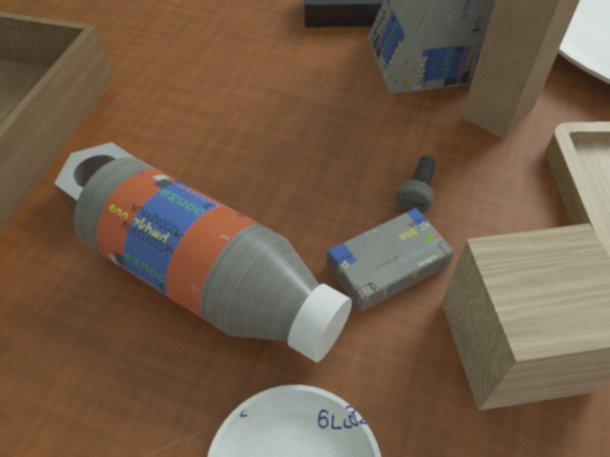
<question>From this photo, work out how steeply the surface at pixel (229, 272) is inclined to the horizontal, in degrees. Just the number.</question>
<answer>26</answer>
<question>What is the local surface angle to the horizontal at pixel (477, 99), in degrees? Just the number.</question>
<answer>90</answer>
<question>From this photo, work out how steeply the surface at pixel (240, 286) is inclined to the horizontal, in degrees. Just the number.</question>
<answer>39</answer>
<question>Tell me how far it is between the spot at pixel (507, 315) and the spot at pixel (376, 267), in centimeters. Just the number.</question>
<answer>7.2</answer>
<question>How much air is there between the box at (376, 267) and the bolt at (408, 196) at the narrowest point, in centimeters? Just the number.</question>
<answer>0.6</answer>
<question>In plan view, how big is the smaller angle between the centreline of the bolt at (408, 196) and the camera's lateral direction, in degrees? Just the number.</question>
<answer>68</answer>
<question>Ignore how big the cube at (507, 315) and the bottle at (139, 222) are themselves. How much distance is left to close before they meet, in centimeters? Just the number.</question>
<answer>4.7</answer>
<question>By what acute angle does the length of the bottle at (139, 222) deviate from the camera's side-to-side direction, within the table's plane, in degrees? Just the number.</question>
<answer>33</answer>
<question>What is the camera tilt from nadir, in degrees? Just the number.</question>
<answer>37</answer>
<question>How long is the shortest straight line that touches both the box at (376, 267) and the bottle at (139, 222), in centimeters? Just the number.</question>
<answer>1.2</answer>
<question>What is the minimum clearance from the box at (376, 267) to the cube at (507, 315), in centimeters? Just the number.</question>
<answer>1.5</answer>
